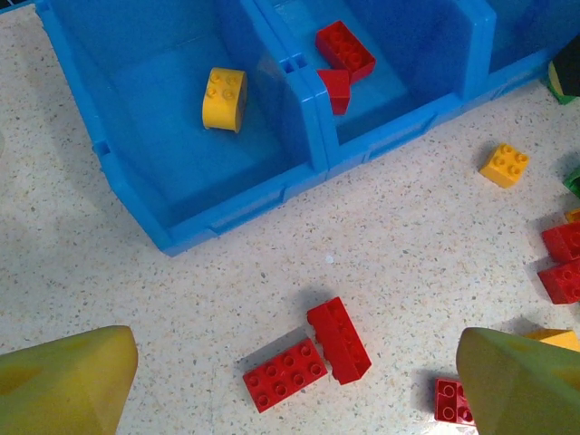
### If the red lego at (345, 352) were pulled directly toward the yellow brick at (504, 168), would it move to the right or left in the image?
Right.

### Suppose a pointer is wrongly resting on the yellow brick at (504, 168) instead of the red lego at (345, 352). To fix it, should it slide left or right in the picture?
Left.

